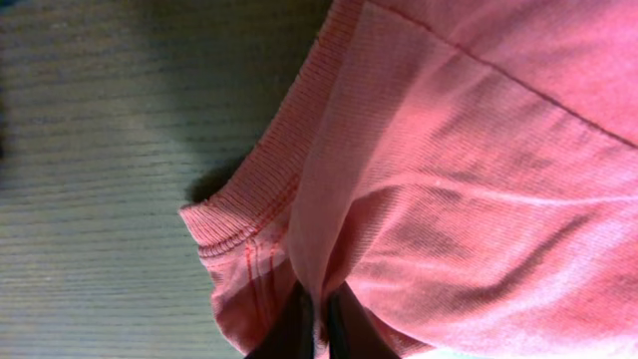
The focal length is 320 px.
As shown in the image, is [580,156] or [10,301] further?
[10,301]

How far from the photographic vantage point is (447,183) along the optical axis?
0.297 feet

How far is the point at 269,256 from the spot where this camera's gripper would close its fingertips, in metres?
0.023

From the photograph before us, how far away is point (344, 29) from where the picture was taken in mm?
71

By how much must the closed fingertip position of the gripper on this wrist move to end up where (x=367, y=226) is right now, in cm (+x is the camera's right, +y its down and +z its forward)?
(1.5, -2.0, 0.2)

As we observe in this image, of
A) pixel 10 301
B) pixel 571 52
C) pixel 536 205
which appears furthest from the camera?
pixel 10 301

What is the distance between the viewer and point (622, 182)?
3.40 inches

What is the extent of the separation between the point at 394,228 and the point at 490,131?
39 millimetres

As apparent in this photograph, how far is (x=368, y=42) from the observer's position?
72 millimetres

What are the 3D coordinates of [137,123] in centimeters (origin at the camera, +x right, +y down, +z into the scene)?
(-5.0, -1.5, 8.7)

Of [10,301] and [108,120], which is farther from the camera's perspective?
[10,301]

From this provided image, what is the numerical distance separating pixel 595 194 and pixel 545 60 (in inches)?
1.71

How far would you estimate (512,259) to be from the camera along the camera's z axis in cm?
10.4

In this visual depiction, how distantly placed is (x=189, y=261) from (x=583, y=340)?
15.1 cm

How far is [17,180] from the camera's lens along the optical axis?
0.329 ft

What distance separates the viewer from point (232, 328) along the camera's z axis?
0.126 m

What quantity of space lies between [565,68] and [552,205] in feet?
0.129

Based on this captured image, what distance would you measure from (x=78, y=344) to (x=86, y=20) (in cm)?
15.4

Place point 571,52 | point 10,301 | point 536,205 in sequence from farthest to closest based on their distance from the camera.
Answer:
point 10,301 → point 536,205 → point 571,52

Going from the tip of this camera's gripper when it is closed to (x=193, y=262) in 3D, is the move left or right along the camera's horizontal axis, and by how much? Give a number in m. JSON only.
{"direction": "left", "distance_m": 0.045}

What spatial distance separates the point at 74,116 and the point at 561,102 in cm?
12.6

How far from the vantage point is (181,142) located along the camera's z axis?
0.090m

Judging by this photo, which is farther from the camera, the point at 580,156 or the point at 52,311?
the point at 52,311

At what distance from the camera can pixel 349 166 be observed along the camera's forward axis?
8.6cm

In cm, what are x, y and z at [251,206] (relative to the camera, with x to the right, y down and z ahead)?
(-2.1, 0.8, 9.7)

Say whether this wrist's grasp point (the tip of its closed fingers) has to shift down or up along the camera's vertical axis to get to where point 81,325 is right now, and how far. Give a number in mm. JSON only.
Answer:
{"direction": "down", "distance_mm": 32}

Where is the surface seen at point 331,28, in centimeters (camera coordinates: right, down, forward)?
(0.2, -3.3, 7.1)
